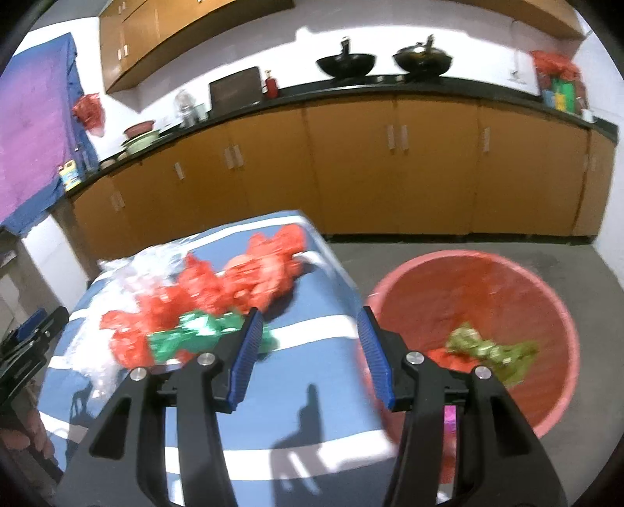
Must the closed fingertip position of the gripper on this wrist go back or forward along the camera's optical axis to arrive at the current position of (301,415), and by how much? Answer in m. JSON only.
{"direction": "forward", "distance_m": 0.036}

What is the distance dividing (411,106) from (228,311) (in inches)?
37.99

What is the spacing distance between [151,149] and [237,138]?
0.649m

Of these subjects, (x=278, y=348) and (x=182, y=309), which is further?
(x=278, y=348)

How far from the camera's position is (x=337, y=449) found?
0.444 ft

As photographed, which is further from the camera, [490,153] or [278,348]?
[490,153]

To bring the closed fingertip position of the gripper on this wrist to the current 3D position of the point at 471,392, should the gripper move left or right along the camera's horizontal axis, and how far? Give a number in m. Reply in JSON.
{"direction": "right", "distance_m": 0.052}

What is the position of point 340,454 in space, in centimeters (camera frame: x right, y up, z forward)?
(2.2, -15.0, 13.1)

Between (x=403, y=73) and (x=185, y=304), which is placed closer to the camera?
(x=185, y=304)

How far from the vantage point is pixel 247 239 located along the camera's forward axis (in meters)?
0.415

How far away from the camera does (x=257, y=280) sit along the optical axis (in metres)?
0.242

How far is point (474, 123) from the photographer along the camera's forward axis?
70.9 cm

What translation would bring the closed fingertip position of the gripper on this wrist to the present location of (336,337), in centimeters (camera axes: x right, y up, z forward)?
(2.5, -4.6, 9.9)

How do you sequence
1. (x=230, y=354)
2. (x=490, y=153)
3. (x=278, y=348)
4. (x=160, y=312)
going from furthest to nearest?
(x=490, y=153) → (x=278, y=348) → (x=160, y=312) → (x=230, y=354)

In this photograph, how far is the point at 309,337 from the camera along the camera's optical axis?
0.232m

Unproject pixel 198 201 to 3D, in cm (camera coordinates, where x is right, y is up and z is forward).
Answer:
(-66.0, 31.2, 127.8)

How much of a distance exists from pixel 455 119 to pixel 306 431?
107.8 centimetres

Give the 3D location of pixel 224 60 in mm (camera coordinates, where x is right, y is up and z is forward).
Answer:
(-612, 1377, 1204)

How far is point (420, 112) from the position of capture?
762 mm

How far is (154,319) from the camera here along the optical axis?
0.195 metres

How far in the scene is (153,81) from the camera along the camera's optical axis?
1339 mm

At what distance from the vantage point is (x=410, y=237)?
1188 mm

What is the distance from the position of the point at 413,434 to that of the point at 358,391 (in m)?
0.150

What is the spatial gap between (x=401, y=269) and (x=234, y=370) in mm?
262

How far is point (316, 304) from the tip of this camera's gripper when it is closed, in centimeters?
14.0

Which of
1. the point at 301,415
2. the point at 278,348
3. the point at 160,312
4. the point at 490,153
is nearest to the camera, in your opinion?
the point at 301,415

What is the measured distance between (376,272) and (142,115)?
2.376 metres
